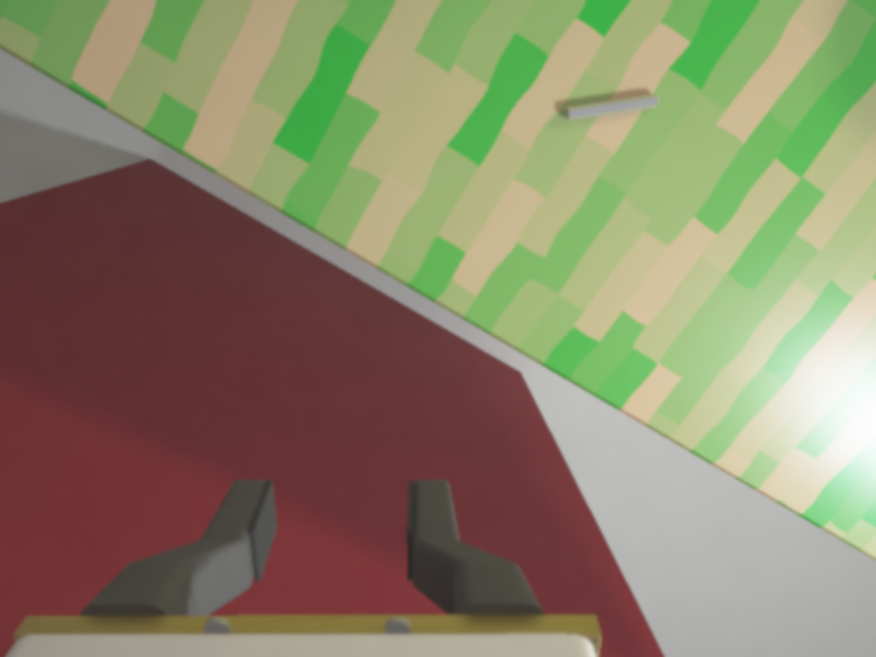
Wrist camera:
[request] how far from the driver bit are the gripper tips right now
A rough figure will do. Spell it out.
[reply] seven inches
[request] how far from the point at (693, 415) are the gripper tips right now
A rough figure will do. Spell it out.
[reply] eight inches
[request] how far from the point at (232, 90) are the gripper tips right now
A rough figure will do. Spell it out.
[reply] seven inches
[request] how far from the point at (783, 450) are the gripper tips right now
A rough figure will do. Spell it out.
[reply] ten inches
